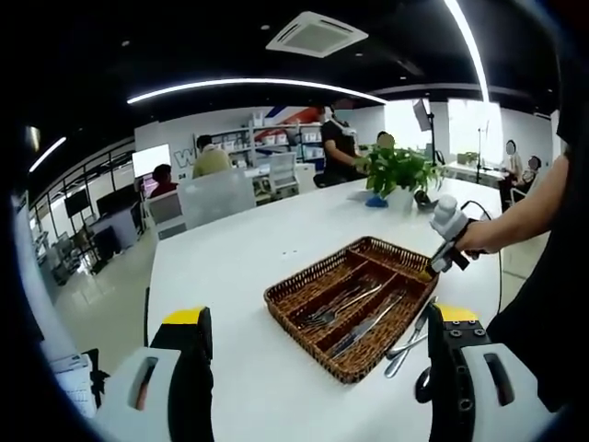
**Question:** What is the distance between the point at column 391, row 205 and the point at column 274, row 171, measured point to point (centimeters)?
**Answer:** 220.3 cm

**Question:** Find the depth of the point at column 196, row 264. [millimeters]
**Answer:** 583 mm

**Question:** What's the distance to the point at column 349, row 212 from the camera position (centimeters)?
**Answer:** 91.7 cm

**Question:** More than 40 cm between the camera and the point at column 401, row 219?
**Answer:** yes

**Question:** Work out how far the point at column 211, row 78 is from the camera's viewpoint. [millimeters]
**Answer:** 2584 mm

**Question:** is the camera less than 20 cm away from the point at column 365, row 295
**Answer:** no

